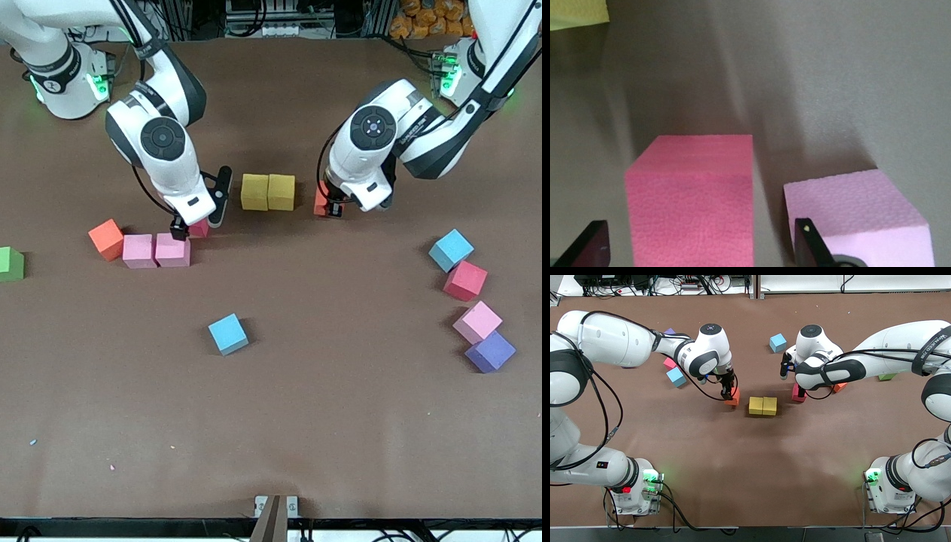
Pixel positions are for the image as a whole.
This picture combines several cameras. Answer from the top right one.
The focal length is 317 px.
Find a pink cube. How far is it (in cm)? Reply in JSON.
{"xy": [857, 217], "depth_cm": 15.1}
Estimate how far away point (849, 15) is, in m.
0.177
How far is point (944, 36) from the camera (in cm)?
17.4
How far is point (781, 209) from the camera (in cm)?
20.5
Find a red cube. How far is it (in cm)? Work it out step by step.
Position in the image: (690, 208)
Edges: (629, 211), (754, 210)
Apparent size = √((754 - 629)² + (211 - 210)²) = 125 px
Real size ≈ 5.5 cm
Distance = focal length × real size / apparent size = 317 × 5.5 / 125 = 13.9 cm
